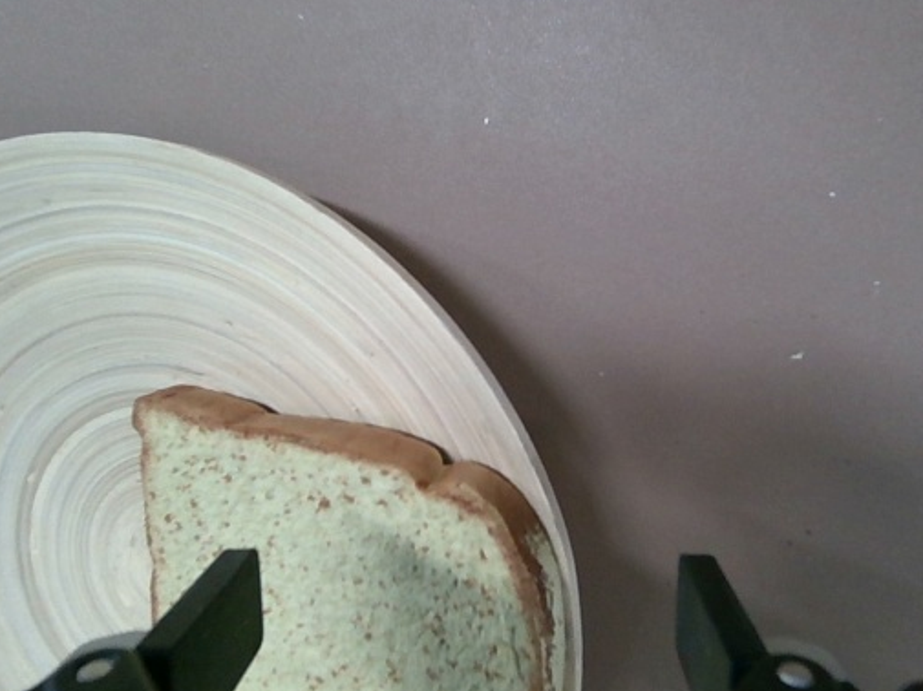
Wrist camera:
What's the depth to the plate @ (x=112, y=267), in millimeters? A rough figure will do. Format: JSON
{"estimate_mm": 226}
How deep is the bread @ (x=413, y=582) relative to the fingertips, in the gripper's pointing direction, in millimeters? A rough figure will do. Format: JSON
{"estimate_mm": 20}
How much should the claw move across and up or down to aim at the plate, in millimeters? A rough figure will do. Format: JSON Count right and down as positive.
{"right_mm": -120, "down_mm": -66}
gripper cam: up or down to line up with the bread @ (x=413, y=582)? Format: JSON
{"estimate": "down"}
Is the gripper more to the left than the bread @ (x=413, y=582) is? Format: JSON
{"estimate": false}
